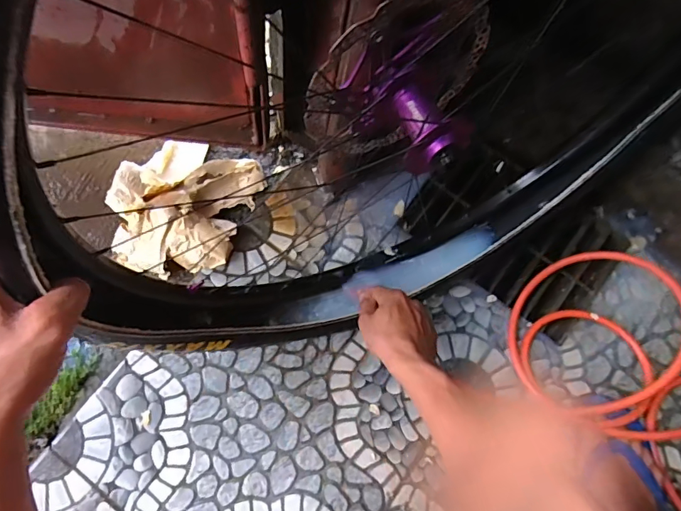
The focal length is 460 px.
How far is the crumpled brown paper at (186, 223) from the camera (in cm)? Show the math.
Endpoints: (107, 190), (264, 189)
Actual size ≈ 23.3 cm
Size in pixels = √((264 - 107)² + (190 - 189)²) = 157 px
Depth = focal length · actual size / size in pixels = 460 · 23.3 / 157 = 68.3 cm
